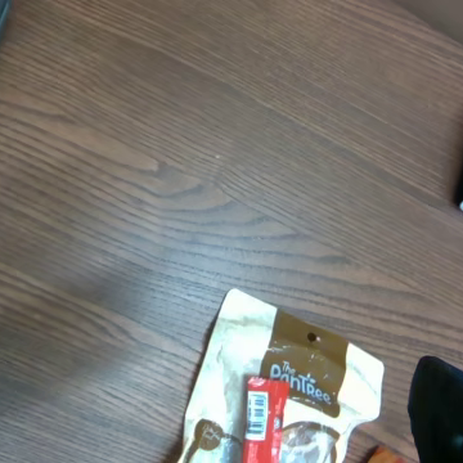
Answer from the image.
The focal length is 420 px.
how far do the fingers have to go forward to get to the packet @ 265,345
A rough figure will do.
18 centimetres
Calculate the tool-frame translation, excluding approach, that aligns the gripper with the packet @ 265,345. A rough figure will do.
6 centimetres right and 15 centimetres down
